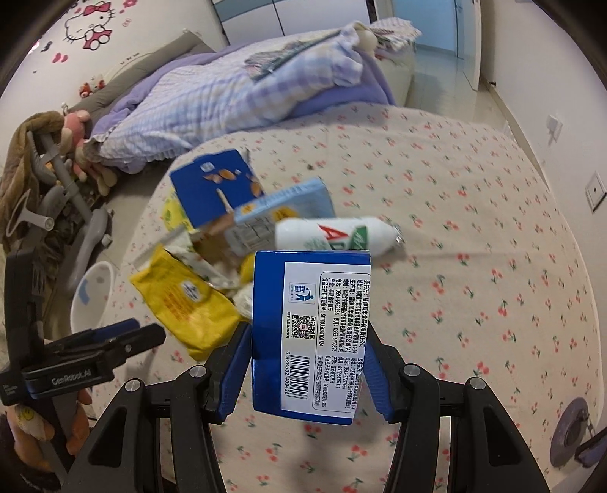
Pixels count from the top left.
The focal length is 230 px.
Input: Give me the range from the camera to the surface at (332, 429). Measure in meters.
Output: 0.157 meters
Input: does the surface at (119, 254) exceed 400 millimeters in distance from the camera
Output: yes
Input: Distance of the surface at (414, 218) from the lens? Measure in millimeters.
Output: 238 millimeters
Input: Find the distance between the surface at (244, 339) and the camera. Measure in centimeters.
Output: 10.4 centimeters
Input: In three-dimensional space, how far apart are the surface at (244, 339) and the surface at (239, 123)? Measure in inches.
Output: 18.3 inches
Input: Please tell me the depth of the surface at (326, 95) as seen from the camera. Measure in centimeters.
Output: 34.1 centimeters
